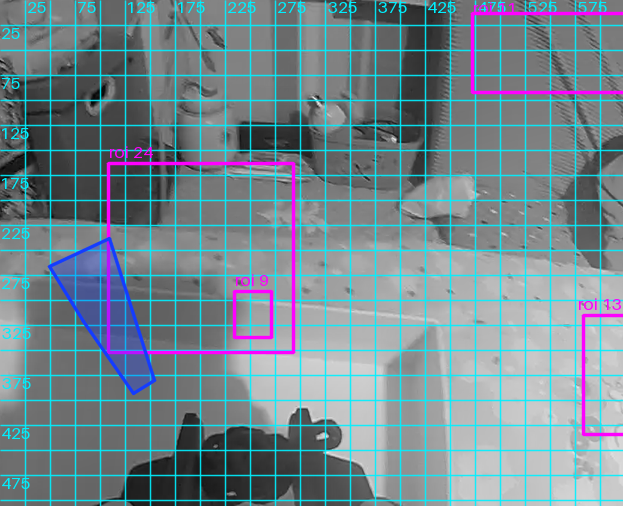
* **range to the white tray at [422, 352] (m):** 0.18
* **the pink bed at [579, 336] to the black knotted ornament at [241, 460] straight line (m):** 0.19
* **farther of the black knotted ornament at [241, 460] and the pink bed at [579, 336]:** pink bed
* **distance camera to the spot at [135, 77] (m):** 0.80
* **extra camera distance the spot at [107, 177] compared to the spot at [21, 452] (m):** 0.61
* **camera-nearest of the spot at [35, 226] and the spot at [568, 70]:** spot at [35, 226]
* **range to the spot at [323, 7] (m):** 0.72
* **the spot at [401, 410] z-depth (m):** 0.18
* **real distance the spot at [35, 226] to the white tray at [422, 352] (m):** 0.23
